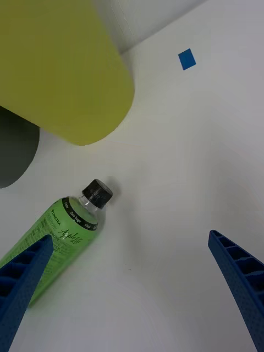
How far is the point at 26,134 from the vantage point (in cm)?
39.8

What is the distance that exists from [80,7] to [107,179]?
0.647 ft

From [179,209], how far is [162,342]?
126 millimetres

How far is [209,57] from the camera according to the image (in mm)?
297

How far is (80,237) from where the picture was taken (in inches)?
9.37

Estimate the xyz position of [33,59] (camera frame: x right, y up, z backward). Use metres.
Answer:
(-0.093, 0.114, -0.206)

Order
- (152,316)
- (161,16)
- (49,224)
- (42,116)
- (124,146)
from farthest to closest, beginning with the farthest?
(161,16) > (124,146) > (42,116) > (49,224) > (152,316)

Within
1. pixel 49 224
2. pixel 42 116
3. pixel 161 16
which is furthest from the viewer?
pixel 161 16

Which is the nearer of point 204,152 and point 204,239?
point 204,239

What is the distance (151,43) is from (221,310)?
1.301 feet

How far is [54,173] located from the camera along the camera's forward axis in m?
0.362

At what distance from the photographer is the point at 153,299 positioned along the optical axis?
0.214m

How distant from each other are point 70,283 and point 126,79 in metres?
0.290

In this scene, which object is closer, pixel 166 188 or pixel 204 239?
pixel 204 239

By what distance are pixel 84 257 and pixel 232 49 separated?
0.333m

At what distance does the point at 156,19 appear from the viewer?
36.5 centimetres

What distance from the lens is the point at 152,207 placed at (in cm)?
25.4

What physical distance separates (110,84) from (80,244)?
0.673 feet

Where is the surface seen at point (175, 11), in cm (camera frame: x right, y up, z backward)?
(7.6, 27.8, -35.7)

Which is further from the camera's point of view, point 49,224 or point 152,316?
point 49,224

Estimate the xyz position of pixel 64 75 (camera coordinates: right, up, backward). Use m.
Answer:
(-0.071, 0.111, -0.234)

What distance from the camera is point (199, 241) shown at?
0.214m

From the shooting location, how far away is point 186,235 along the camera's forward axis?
22.3cm
